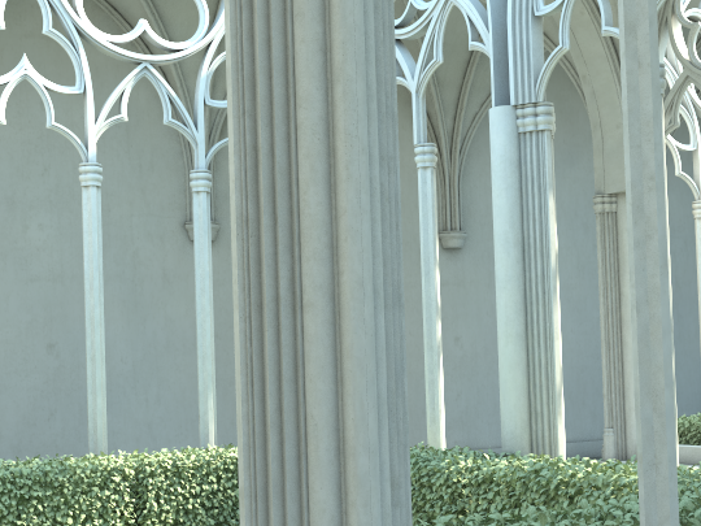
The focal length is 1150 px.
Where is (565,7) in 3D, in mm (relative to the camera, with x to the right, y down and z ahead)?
(1866, -2213, 10134)

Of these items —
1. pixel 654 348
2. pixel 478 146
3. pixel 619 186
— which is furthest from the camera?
pixel 478 146

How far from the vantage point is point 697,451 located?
14741 mm

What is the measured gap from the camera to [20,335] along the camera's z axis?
639 inches

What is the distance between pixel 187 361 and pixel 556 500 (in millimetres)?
9688

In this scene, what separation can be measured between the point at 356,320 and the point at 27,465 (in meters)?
7.99

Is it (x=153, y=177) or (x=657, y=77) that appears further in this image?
(x=153, y=177)

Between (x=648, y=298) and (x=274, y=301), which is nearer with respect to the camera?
(x=274, y=301)

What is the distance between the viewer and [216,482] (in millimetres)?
11935

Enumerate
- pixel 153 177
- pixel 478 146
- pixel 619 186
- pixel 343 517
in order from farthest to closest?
pixel 478 146, pixel 153 177, pixel 619 186, pixel 343 517

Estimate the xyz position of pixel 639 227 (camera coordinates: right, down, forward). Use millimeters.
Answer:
(1283, -154, 5120)

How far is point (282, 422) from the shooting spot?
4.09 m

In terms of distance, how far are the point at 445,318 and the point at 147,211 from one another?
5547 millimetres

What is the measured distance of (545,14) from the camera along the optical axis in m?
10.4

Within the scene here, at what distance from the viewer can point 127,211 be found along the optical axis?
56.4 feet

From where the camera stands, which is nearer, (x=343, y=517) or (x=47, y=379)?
(x=343, y=517)

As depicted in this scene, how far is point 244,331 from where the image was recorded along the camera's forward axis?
4.15 metres

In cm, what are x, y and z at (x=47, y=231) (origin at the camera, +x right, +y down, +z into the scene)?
(-433, -44, 1656)

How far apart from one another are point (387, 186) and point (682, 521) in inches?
102

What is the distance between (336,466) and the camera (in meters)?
4.04

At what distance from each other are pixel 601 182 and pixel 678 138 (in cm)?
737

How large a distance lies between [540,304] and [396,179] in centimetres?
606

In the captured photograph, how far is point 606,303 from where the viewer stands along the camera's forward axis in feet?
52.7
